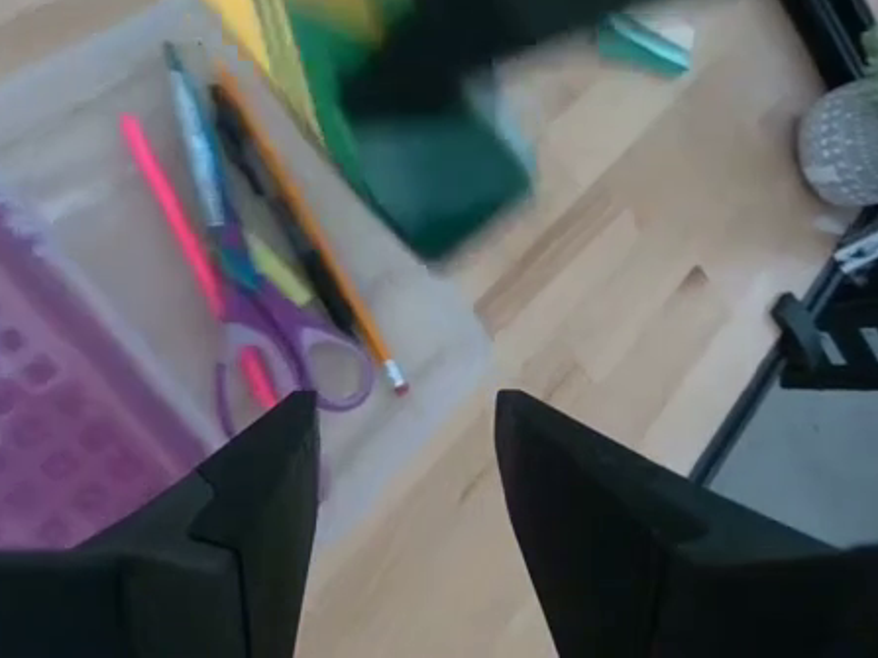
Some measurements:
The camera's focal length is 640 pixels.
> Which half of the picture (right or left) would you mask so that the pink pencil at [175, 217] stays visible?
Right.
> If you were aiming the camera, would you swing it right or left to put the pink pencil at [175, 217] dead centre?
Left.
